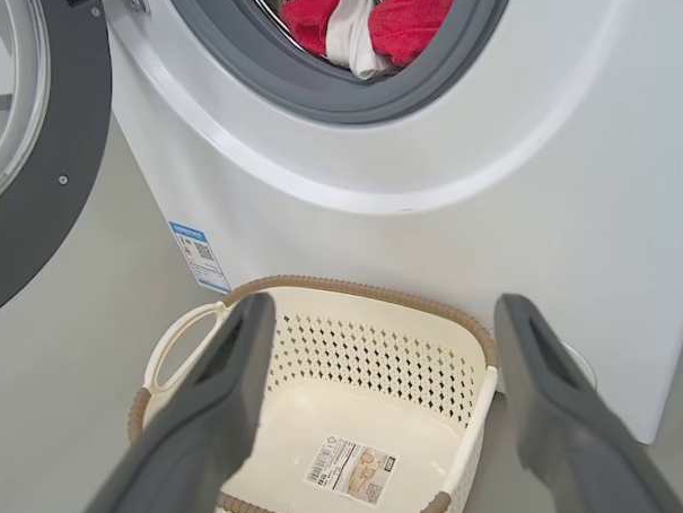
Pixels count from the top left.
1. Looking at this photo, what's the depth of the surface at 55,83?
Roughly 46.0 cm from the viewpoint.
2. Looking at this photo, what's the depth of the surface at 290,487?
Roughly 53.2 cm from the viewpoint.
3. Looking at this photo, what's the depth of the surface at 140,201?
Roughly 102.8 cm from the viewpoint.
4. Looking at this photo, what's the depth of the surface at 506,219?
Roughly 40.2 cm from the viewpoint.
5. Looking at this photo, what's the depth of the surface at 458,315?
Roughly 47.9 cm from the viewpoint.
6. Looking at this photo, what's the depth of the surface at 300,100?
Roughly 46.8 cm from the viewpoint.
